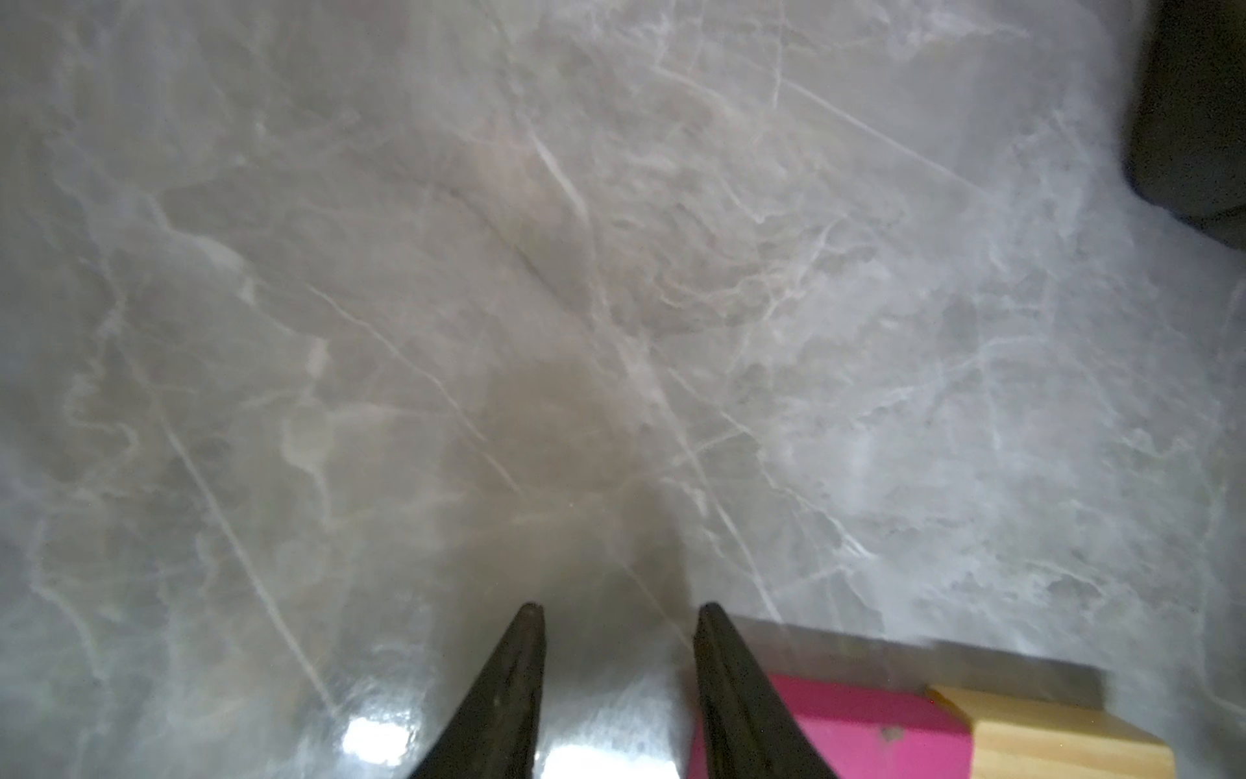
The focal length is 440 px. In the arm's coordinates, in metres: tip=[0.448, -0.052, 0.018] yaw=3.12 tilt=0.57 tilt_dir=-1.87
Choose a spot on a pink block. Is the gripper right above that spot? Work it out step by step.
Pink block: at (880, 734)
Where the gripper would land: (616, 620)
Gap right in the picture ≈ 0.055 m
Gap up in the picture ≈ -0.021 m
Picture right, in the arm's axes = (cos(yaw), sin(yaw)) = (cos(3.12), sin(3.12)) = (-1.000, 0.022)
Picture up, in the arm's axes = (-sin(yaw), cos(yaw)) = (-0.022, -1.000)
Move = gap right × picture right + gap up × picture up = 0.055 × (-1.000, 0.022) + (-0.021) × (-0.022, -1.000) = (-0.055, 0.022) m
Goal = tip + move = (0.448, -0.052) + (-0.055, 0.022) = (0.393, -0.030) m
Distance to move = √((-0.055)² + 0.022²) = 0.059 m
Lined up (within 0.02 m)? 0.059 ≥ 0.02, so no
